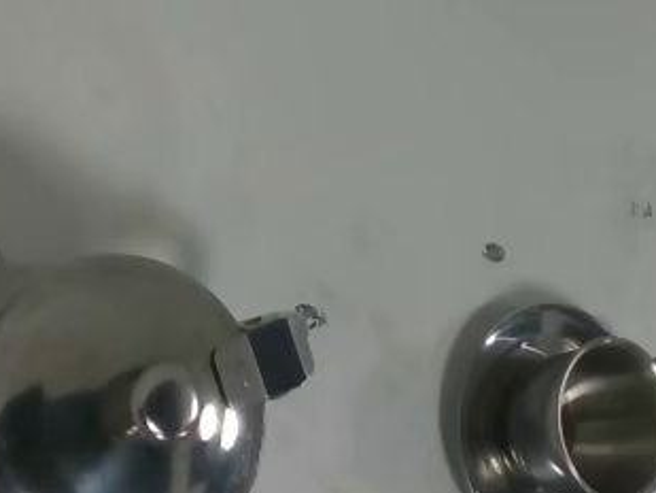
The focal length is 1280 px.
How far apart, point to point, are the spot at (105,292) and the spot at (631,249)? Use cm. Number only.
28.9

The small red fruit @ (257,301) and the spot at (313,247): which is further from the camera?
Not in frame.

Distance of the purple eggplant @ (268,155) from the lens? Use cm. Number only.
No purple eggplant in this image.

